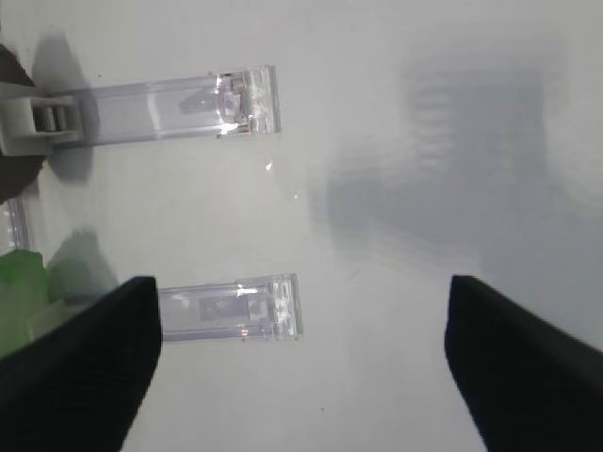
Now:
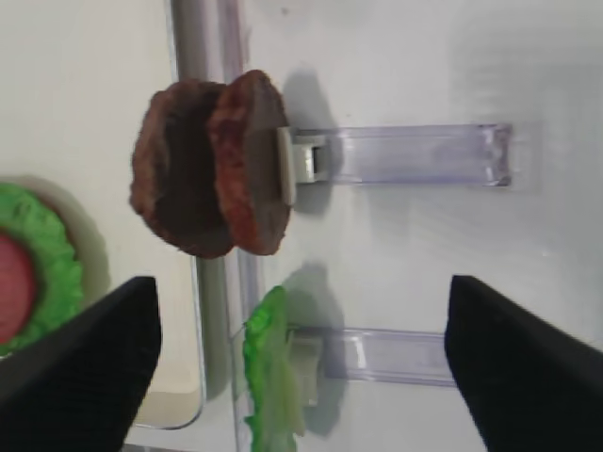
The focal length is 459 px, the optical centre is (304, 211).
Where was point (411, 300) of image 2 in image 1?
[181, 258]
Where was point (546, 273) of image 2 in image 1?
[299, 217]
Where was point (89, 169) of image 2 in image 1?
out of view
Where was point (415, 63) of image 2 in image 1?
[153, 21]
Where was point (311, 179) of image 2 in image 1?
[33, 129]
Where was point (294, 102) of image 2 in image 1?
[45, 66]
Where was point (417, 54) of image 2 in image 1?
[154, 12]
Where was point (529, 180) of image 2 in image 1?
[271, 127]
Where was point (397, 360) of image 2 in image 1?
[175, 321]
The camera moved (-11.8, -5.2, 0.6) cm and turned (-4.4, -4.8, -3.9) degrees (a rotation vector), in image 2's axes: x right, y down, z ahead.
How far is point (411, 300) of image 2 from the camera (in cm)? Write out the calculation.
Match in image 1: (181, 258)
Lens distortion: small
Without the rotation = (181, 258) rotated by (4.4, 4.8, 3.9) degrees = (220, 215)
Parallax in x = 220 - 411 = -191 px
Pixels from centre = 220 - 304 = -84 px
Depth = (focal length * move right - pixels from centre * move ahead) / parallax = (459 * (-11.8) - (-84) * 0.6) / (-191) = (-5416.2 - (-50.4)) / (-191) = -5365.8 / (-191) = 28.1 cm
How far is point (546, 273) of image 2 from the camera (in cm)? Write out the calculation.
Match in image 1: (299, 217)
Lens distortion: small
Without the rotation = (299, 217) rotated by (4.4, 4.8, 3.9) degrees = (338, 183)
Parallax in x = 338 - 546 = -208 px
Pixels from centre = 338 - 304 = 34 px
Depth = (focal length * move right - pixels from centre * move ahead) / parallax = (459 * (-11.8) - 34 * 0.6) / (-208) = (-5416.2 - 20.4) / (-208) = -5436.6 / (-208) = 26.1 cm
